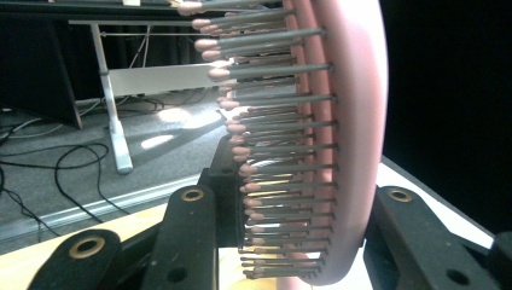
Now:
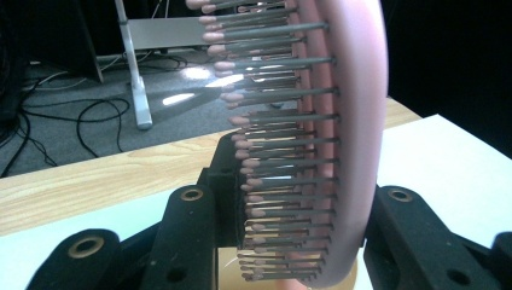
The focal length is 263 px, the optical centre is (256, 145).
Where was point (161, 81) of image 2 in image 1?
[139, 124]
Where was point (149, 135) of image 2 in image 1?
[129, 179]
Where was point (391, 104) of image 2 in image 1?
hidden
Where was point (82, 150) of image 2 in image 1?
[61, 198]
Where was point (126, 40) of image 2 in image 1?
[106, 89]
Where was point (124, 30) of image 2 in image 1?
[105, 80]
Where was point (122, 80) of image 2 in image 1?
[100, 124]
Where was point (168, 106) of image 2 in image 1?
[147, 149]
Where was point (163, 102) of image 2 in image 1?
[142, 144]
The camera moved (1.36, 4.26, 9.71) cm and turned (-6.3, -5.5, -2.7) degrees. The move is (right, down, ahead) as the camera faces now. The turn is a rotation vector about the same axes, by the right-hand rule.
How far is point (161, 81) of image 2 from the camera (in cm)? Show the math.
Match in image 1: (139, 124)
Lens distortion: small
Corrected for the turn = (139, 124) rotated by (6.3, 5.5, 2.7) degrees = (168, 91)
Shift in y = 91 - 81 = 10 px
Pixels from centre = 91 - 145 = -54 px
Depth = (focal length * move down - pixels from centre * move ahead) / shift = (263 * 4.26 - (-54) * 9.71) / 10 = (1120.38 - (-524.34)) / 10 = 1644.72 / 10 = 164.5 cm
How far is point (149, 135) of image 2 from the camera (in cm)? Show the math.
Match in image 1: (129, 179)
Lens distortion: small
Corrected for the turn = (129, 179) rotated by (6.3, 5.5, 2.7) degrees = (159, 144)
Shift in x = 159 - 149 = 10 px
Pixels from centre = 159 - 256 = -97 px
Depth = (focal length * move right - pixels from centre * move ahead) / shift = (263 * 1.36 - (-97) * 9.71) / 10 = (357.68 - (-941.87)) / 10 = 1299.55 / 10 = 130.0 cm
